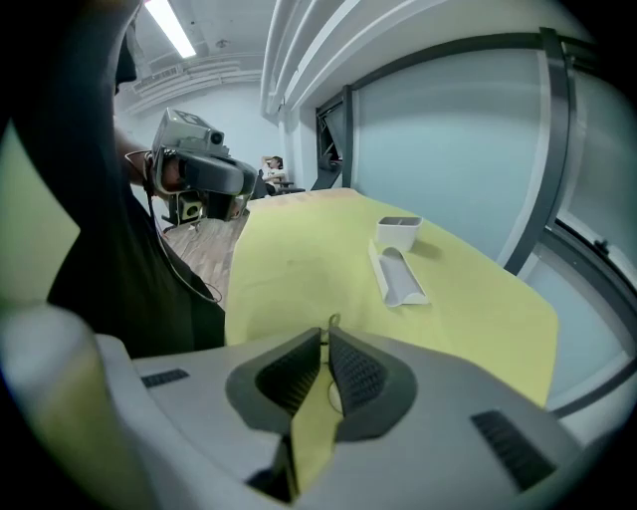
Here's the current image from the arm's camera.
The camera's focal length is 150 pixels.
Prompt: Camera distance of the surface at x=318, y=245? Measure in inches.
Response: 17.3in

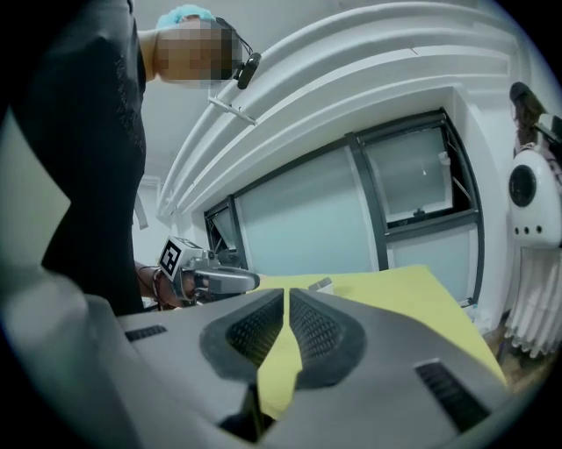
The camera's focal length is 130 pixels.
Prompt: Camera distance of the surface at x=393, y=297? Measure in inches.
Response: 15.9in

